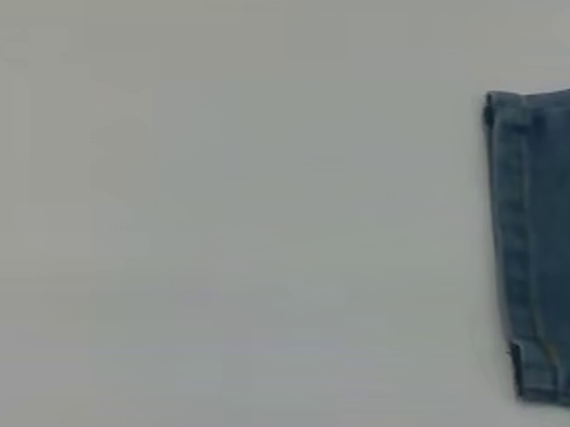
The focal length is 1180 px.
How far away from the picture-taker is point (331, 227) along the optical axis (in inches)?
23.64

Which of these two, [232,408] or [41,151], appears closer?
[232,408]

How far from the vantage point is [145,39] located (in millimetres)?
686

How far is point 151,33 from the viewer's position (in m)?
0.690

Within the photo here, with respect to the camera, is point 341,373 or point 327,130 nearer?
point 341,373

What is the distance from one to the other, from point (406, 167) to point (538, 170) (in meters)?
0.068

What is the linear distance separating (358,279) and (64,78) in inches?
8.19

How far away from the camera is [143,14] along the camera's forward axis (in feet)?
2.293

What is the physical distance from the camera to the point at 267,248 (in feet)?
1.946

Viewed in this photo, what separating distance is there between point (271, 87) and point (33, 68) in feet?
0.430

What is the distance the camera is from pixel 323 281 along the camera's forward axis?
579 millimetres

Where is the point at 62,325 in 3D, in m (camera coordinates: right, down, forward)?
(-0.105, 0.053, 0.564)

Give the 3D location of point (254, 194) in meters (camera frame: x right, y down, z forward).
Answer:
(-0.016, -0.010, 0.615)

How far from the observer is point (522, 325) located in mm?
555

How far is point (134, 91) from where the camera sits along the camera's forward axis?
0.661 m

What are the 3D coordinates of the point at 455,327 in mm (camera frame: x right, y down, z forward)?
(81, 54, 560)

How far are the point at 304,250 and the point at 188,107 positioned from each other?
0.379 feet

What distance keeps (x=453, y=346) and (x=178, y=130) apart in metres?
0.195

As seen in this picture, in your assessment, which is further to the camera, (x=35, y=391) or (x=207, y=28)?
(x=207, y=28)

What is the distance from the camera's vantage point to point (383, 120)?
645 millimetres

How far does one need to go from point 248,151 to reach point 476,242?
13.1cm
